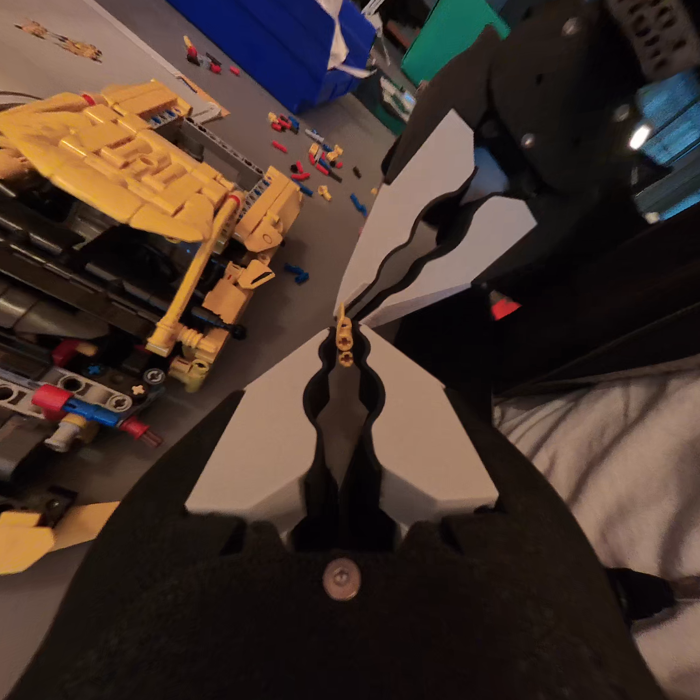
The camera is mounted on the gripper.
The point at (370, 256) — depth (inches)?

It's about 5.9 in away.

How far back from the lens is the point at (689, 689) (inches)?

Estimated at 4.9 in.

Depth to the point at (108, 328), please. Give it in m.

Estimated at 0.114 m.

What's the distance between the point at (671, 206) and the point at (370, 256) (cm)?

Straight line: 668.2 cm.

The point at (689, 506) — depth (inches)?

I'd estimate 6.2 in.

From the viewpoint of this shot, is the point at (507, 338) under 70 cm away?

Yes.

